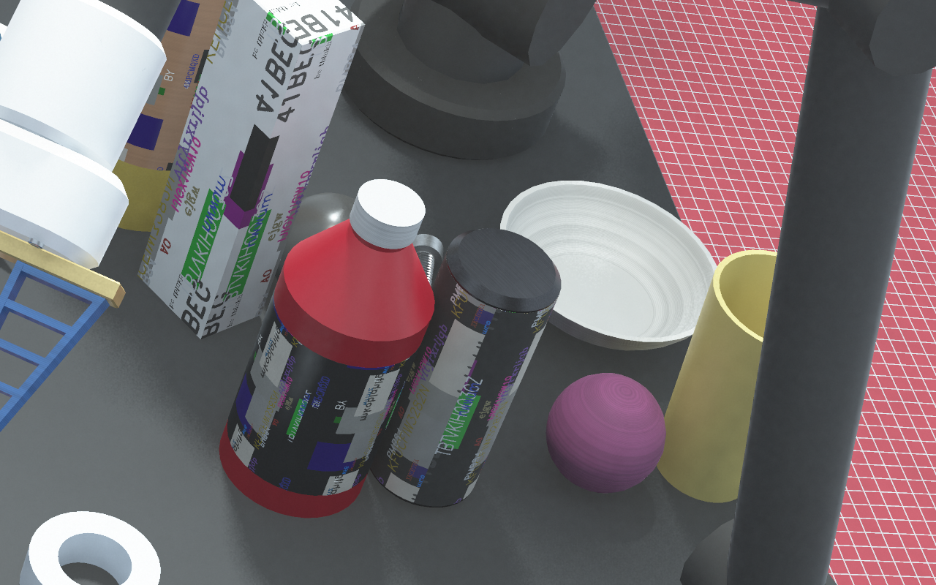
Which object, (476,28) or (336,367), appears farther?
(476,28)

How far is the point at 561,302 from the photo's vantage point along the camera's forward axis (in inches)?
59.70

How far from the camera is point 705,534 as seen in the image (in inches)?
56.19

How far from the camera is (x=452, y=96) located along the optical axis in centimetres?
156.4

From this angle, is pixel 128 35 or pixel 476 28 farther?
pixel 476 28

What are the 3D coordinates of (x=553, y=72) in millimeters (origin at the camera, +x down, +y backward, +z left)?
(-118, -1608, -46)

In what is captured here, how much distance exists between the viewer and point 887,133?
0.974 metres

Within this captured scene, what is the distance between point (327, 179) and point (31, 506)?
0.301m

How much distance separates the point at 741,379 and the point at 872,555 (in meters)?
1.345

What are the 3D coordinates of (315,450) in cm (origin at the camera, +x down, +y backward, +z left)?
(7.0, -132.4, 6.7)

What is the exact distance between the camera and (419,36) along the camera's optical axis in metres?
1.573

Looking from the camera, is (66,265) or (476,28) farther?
(476,28)

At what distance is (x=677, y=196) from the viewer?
9.856 feet

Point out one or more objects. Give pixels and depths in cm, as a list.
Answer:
- bottle [331, 358]: 128.9 cm
- box [247, 156]: 135.4 cm

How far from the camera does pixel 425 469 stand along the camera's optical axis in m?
1.361

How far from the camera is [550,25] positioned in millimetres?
1543

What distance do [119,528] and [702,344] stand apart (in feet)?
0.959

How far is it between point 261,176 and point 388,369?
11.8cm
